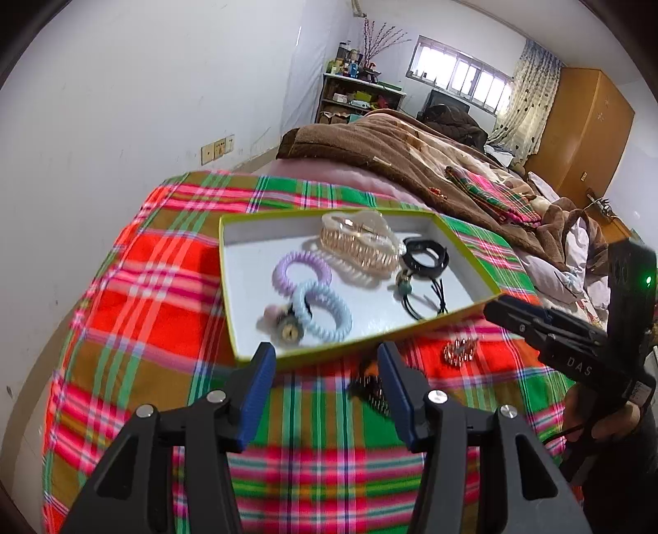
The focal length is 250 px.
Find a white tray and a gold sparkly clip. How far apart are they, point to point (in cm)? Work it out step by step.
White tray: pixel (254, 242), depth ≈ 25.5 cm
Gold sparkly clip: pixel (360, 238), depth ≈ 23.6 cm
Difference in the image plane ≈ 10.6 cm
Depth difference = 25.5 − 23.6 = 1.9 cm
Total distance = √(difference in the image plane² + depth difference²) = √(10.6² + 1.9²) = 10.8 cm
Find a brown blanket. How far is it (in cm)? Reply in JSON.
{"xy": [421, 147], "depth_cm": 77.8}
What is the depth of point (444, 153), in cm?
91.6
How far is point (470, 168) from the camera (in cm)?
91.5
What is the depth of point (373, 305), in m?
0.228
